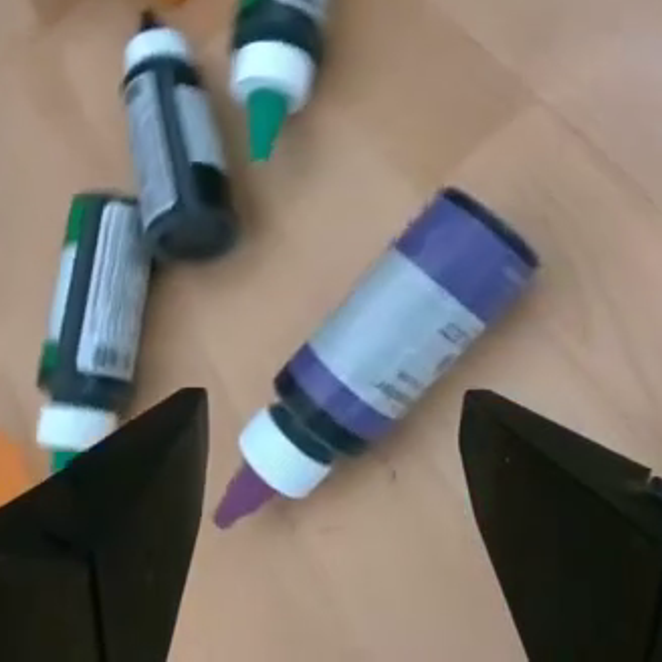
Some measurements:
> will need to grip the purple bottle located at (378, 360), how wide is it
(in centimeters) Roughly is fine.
3cm
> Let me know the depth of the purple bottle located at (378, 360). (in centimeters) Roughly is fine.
17cm
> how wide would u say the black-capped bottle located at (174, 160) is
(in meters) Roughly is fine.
0.03m
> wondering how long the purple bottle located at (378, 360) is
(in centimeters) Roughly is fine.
12cm
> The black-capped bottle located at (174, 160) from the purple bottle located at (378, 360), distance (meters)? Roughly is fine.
0.11m
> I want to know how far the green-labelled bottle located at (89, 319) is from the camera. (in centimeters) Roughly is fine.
24cm
